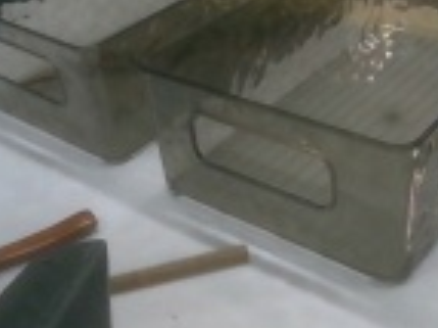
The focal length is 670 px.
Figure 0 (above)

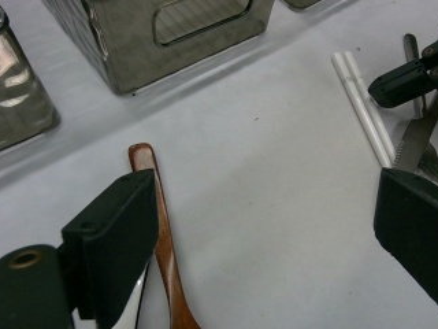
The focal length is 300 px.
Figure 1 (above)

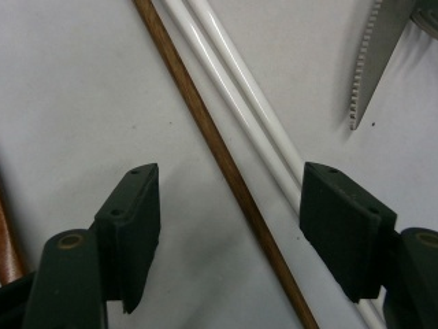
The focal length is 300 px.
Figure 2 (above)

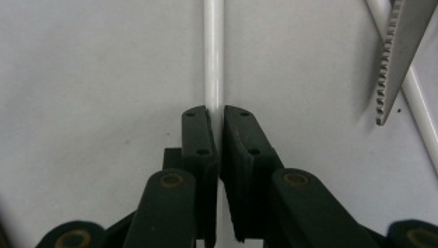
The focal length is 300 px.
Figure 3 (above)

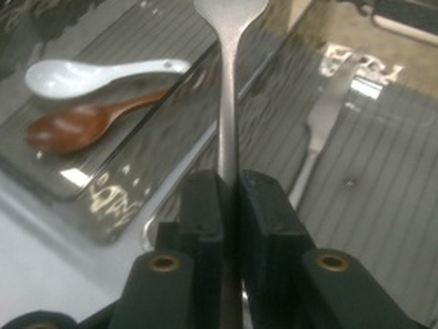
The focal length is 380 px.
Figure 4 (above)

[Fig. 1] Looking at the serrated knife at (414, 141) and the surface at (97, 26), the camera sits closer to the surface at (97, 26).
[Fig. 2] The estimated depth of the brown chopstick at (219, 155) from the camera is 12.3 cm.
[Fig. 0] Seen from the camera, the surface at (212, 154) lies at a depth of 38.4 cm.
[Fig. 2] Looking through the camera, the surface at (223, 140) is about 12.5 cm away.
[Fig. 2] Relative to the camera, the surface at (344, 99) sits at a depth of 13.5 cm.
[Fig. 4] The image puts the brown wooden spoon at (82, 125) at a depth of 27.8 cm.
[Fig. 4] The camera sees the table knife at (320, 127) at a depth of 30.1 cm.
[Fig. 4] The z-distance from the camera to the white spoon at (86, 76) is 31.1 cm.
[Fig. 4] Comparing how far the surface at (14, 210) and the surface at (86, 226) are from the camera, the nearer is the surface at (86, 226).
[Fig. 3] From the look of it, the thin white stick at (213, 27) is 11.0 cm from the camera.
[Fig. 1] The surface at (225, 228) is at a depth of 18.5 cm.
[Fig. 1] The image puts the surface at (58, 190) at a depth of 18.6 cm.
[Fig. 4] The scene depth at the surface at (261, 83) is 23.6 cm.
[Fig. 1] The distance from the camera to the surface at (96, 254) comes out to 6.6 cm.
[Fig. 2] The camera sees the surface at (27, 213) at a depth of 11.0 cm.
